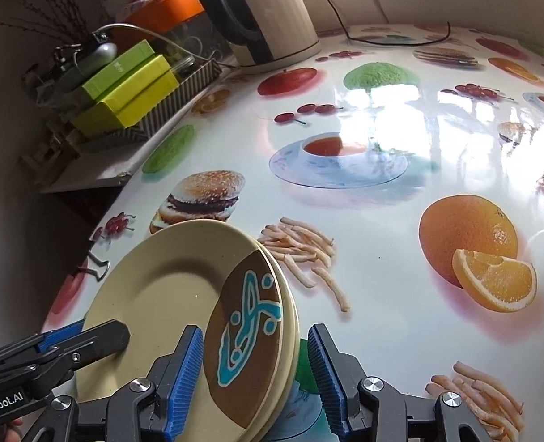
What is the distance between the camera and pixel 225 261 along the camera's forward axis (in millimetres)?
140

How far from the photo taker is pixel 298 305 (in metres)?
0.142

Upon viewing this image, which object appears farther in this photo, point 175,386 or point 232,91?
point 232,91

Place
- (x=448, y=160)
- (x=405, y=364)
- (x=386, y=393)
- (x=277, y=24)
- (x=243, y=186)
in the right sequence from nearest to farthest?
(x=386, y=393) → (x=405, y=364) → (x=448, y=160) → (x=243, y=186) → (x=277, y=24)

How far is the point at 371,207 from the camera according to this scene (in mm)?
164

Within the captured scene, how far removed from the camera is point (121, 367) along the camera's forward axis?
12.9cm

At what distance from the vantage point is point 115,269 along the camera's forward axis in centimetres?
17.1

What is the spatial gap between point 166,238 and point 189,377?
0.103 meters

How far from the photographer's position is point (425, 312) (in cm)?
11.3

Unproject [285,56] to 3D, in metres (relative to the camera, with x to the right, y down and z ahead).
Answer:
(0.024, -0.252, 0.366)

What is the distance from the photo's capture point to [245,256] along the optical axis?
0.434 feet

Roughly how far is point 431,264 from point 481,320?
0.041 m

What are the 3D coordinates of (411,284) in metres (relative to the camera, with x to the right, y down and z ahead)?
(0.072, 0.030, 0.125)

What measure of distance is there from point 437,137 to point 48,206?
1.086m

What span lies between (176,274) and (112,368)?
0.073 metres

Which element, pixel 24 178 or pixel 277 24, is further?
pixel 24 178

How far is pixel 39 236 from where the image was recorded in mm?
722

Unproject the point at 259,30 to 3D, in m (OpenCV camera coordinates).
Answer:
(-0.012, -0.280, 0.332)

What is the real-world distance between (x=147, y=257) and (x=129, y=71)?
0.419m

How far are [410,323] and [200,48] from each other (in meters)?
0.632

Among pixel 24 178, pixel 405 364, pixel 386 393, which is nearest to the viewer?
pixel 386 393

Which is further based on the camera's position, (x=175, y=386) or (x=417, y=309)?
(x=417, y=309)

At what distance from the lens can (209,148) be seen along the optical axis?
0.942 feet
